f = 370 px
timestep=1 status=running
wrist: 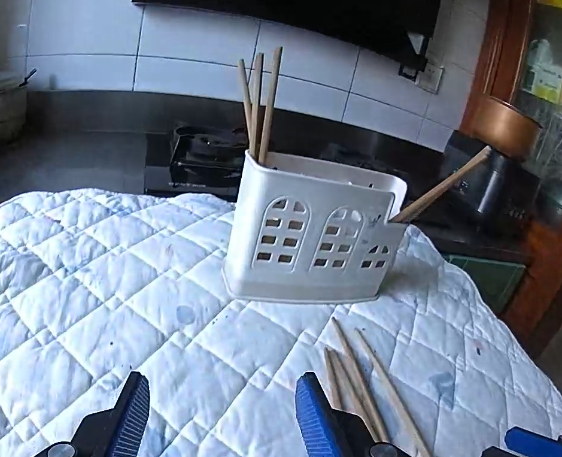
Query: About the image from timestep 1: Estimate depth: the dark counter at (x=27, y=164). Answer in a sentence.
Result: The dark counter at (x=27, y=164) sits 634 mm from the camera.
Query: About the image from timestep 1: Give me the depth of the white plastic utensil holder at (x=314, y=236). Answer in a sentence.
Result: In camera coordinates, the white plastic utensil holder at (x=314, y=236) has a depth of 365 mm.
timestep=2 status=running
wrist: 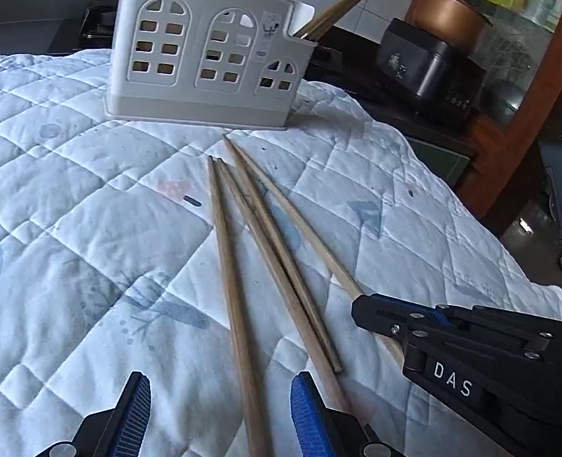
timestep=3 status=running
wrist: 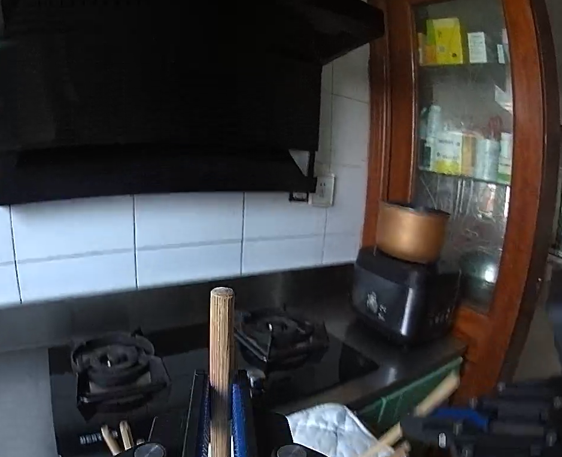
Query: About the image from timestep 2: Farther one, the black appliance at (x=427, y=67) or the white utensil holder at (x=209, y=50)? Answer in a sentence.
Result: Of the black appliance at (x=427, y=67) and the white utensil holder at (x=209, y=50), the one sitting further away is the black appliance.
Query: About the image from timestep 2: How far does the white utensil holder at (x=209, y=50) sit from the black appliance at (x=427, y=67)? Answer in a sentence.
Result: From the black appliance at (x=427, y=67) to the white utensil holder at (x=209, y=50) it is 792 mm.
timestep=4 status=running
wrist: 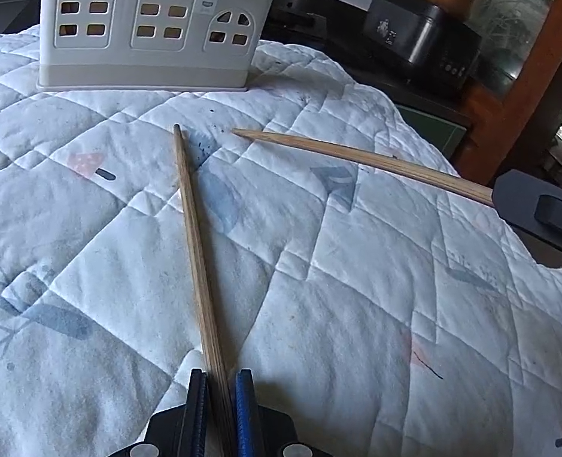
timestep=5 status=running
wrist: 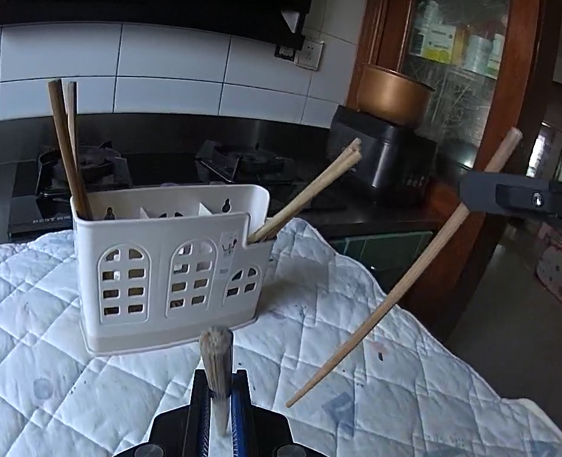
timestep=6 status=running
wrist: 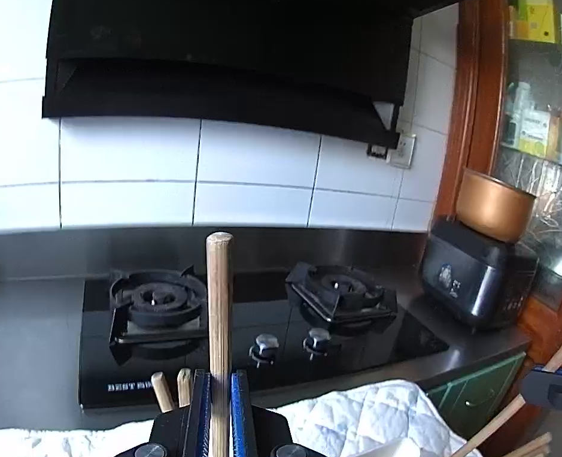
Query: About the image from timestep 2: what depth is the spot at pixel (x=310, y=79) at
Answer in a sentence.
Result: Looking through the camera, the spot at pixel (x=310, y=79) is about 774 mm away.
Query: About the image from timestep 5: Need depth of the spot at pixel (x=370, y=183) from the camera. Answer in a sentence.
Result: The photo places the spot at pixel (x=370, y=183) at a depth of 1005 mm.
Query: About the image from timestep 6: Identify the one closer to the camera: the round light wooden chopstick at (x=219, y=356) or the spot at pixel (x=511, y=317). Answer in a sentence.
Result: Of the round light wooden chopstick at (x=219, y=356) and the spot at pixel (x=511, y=317), the one in front from the camera's view is the round light wooden chopstick at (x=219, y=356).
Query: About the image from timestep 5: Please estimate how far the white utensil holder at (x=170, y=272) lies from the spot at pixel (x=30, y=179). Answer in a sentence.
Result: Measured point to point, the white utensil holder at (x=170, y=272) and the spot at pixel (x=30, y=179) are 612 mm apart.
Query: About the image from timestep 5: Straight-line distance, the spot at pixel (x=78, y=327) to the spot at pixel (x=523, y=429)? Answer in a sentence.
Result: Measured point to point, the spot at pixel (x=78, y=327) and the spot at pixel (x=523, y=429) are 522 mm apart.
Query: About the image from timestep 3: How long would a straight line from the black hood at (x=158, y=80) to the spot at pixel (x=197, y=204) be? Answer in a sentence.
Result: The distance separating the black hood at (x=158, y=80) and the spot at pixel (x=197, y=204) is roughly 365 mm.
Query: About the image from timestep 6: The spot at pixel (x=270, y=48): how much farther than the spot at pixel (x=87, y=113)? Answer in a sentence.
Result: The camera's distance to the spot at pixel (x=270, y=48) is greater than its distance to the spot at pixel (x=87, y=113) by 101 mm.
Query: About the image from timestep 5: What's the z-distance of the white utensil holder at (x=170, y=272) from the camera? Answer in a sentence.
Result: Seen from the camera, the white utensil holder at (x=170, y=272) lies at a depth of 306 mm.
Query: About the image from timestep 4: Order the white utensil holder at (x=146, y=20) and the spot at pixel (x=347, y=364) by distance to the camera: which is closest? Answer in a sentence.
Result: In the comparison between the white utensil holder at (x=146, y=20) and the spot at pixel (x=347, y=364), the closer to the camera is the spot at pixel (x=347, y=364).
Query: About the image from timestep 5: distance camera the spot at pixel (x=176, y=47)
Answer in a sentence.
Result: The scene depth at the spot at pixel (x=176, y=47) is 945 mm.
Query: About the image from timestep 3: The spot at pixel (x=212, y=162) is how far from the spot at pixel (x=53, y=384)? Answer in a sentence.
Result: The estimated distance from the spot at pixel (x=212, y=162) to the spot at pixel (x=53, y=384) is 670 mm.
